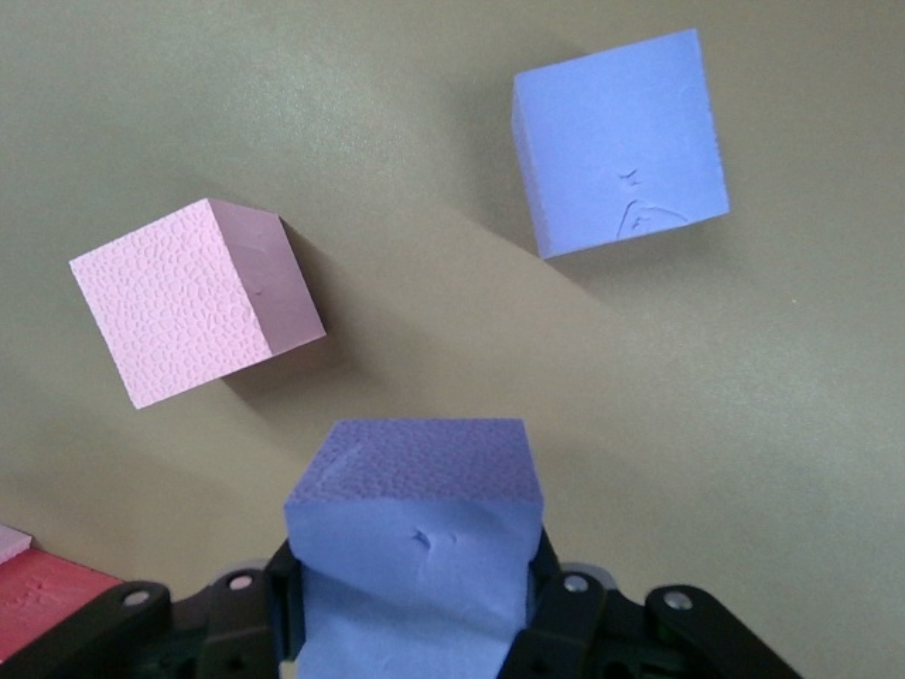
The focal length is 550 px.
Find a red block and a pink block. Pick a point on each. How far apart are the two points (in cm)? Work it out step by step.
Red block: pixel (44, 601), depth ≈ 25.9 cm
Pink block: pixel (198, 297), depth ≈ 19.7 cm
Difference in the image plane ≈ 17.3 cm
Depth difference = 25.9 − 19.7 = 6.2 cm
Distance = √(difference in the image plane² + depth difference²) = √(17.3² + 6.2²) = 18.4 cm
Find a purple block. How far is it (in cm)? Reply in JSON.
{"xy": [410, 525], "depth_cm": 12.6}
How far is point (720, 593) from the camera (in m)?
0.26
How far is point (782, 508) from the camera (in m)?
0.25
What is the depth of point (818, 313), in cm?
23.9
